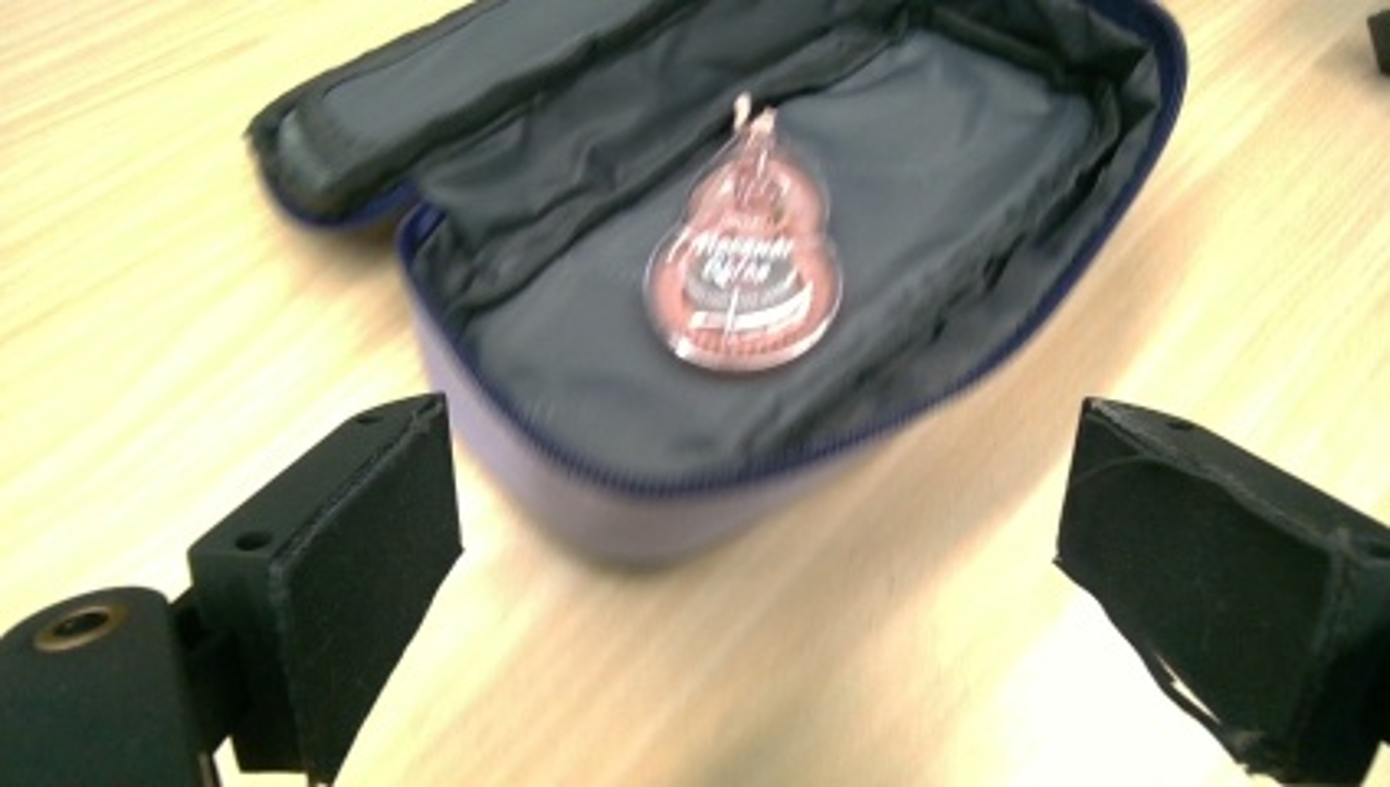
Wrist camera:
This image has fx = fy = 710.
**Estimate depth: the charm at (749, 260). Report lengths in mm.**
About 196 millimetres.

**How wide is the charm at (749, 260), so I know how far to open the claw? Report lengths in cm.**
5.1 centimetres, roughly.

